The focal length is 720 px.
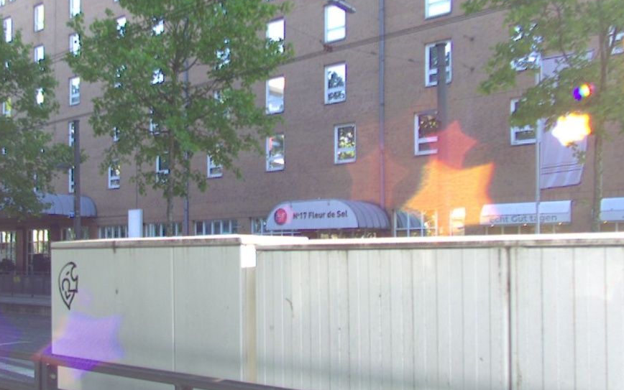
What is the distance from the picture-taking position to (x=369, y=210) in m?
31.0

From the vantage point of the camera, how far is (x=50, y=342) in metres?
13.7

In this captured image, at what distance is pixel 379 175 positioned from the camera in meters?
32.3

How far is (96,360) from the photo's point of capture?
11.4 metres

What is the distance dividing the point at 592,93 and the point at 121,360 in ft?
32.9

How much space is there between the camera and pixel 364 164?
107ft

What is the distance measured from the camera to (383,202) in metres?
32.0

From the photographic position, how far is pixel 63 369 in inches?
408

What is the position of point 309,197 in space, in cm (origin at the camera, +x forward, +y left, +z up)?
(3410, 19, -15)

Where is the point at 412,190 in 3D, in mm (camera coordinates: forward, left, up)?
(31440, -4047, 138)

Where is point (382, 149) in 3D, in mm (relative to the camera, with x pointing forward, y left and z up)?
(32270, -2907, 1864)

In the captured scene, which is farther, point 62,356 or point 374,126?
point 374,126

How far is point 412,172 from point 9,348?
21.6 meters

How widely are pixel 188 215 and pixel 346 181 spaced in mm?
9647

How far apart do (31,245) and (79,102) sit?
10379mm

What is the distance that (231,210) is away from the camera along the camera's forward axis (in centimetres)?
3662

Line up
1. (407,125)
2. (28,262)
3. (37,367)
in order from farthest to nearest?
(28,262)
(407,125)
(37,367)

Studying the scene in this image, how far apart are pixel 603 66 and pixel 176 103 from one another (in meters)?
10.8

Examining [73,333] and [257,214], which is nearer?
[73,333]

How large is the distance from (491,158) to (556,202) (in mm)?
2943

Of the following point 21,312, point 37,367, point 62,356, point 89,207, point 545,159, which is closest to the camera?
point 37,367

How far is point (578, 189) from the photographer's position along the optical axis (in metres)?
28.0

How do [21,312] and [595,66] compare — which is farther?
[21,312]
